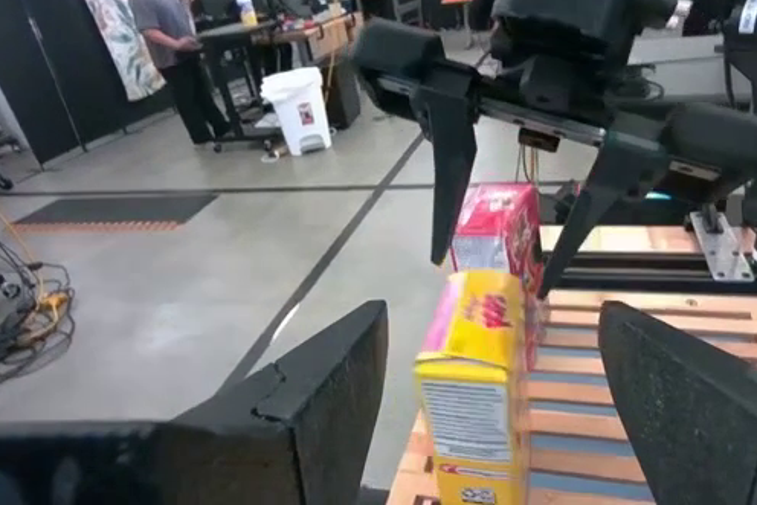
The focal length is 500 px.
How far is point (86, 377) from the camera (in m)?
2.024
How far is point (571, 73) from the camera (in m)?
0.218
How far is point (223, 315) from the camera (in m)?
2.273
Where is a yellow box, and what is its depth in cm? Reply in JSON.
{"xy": [470, 376], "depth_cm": 20.3}
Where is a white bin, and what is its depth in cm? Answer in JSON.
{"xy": [290, 90], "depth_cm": 385.0}
